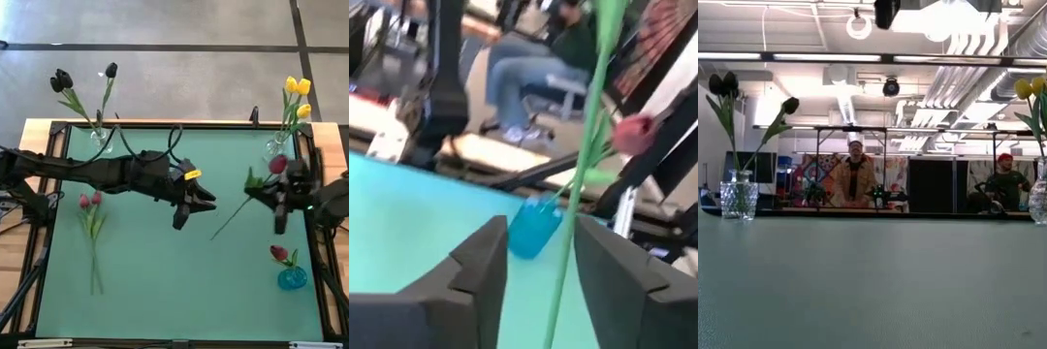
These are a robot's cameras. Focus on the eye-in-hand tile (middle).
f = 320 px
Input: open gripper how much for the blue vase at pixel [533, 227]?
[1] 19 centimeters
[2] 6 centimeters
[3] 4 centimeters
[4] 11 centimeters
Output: 2
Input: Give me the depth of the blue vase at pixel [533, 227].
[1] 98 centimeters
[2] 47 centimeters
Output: 2
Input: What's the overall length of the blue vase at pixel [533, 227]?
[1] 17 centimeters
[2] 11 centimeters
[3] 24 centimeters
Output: 2
